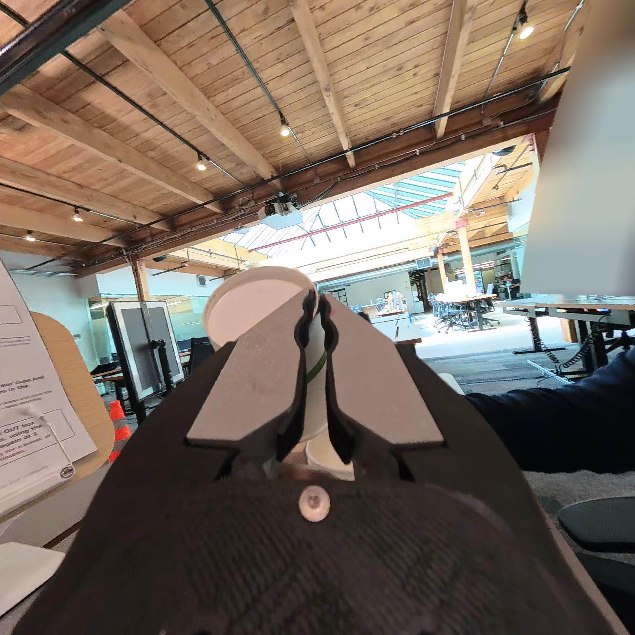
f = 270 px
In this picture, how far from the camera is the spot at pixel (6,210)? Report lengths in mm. about 3940 mm
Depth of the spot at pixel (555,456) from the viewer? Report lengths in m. about 0.340 m
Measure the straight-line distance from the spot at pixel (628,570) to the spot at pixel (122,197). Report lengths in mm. about 5801 mm
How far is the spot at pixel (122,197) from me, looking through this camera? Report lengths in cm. about 431.9 cm
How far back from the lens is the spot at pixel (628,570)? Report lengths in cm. about 34.0 cm
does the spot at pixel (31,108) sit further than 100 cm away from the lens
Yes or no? yes
